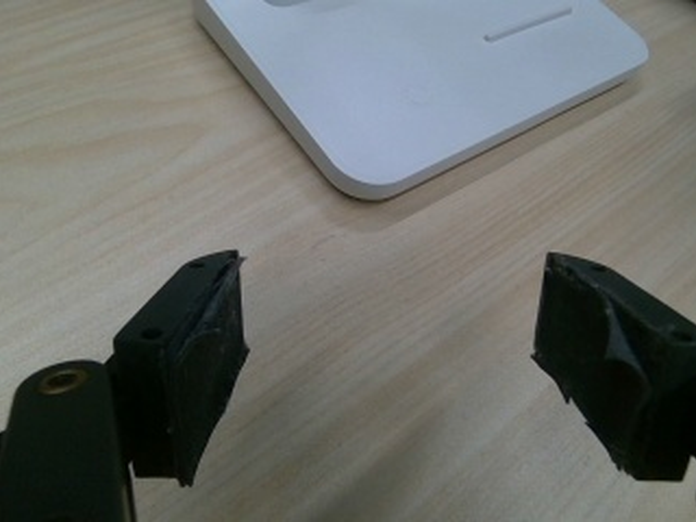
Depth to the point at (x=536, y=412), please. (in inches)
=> The point at (x=536, y=412) sits about 5 inches away.
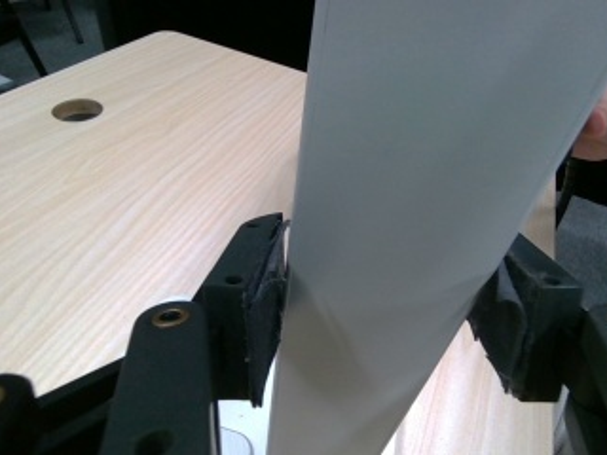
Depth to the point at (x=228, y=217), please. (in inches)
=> The point at (x=228, y=217) sits about 15 inches away.
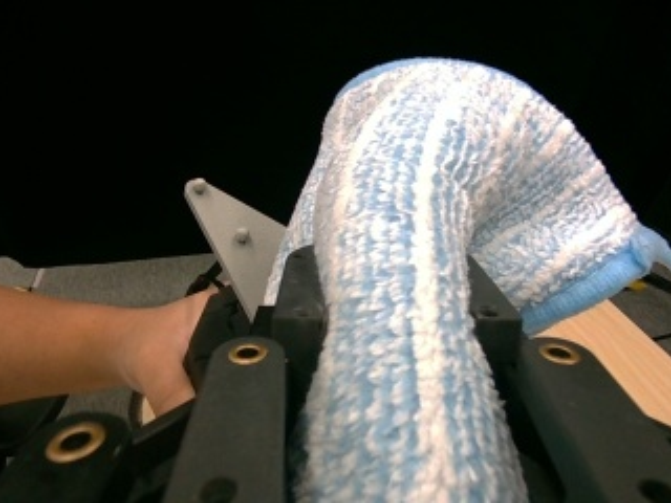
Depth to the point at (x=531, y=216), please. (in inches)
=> The point at (x=531, y=216) sits about 5 inches away.
